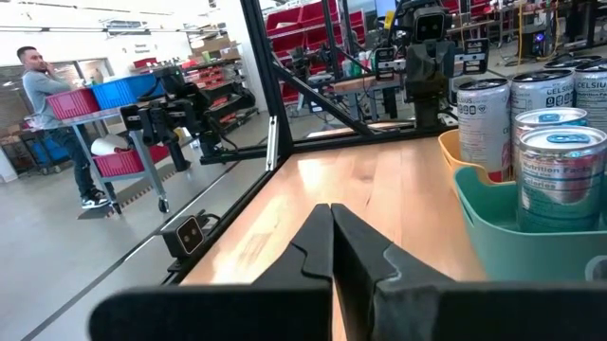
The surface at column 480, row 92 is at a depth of 365 mm.
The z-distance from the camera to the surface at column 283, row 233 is 444 mm.
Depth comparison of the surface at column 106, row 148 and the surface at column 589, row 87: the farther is the surface at column 106, row 148.
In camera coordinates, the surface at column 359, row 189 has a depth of 511 mm.
